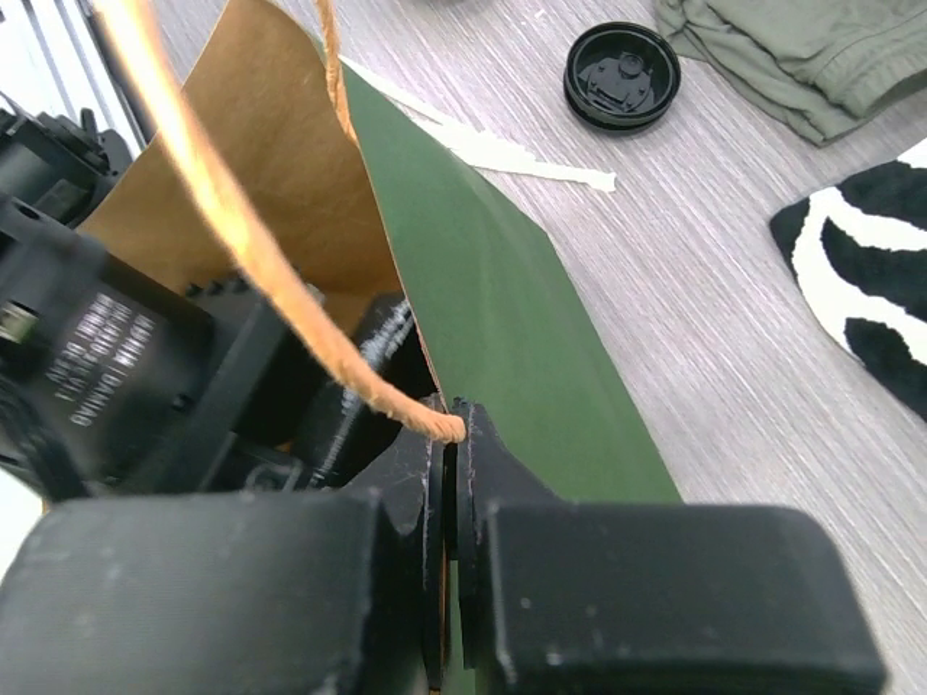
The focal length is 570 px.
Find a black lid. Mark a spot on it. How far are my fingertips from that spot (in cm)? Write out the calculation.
Where the fingertips would meet: at (454, 415), depth ≈ 14.9 cm
Black lid: at (623, 76), depth ≈ 45.8 cm
Ahead = object depth − fingertip depth = 45.8 − 14.9 = 30.9 cm
Right of the fingertips ≈ 13.1 cm
Down from the fingertips ≈ -23.9 cm
Total distance = √(ahead² + right² + down²) = √(30.9² + 13.1² + (-23.9)²) = 41.2 cm
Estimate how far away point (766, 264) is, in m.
0.422
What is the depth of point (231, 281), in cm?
17.7
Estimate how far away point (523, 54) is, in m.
0.494
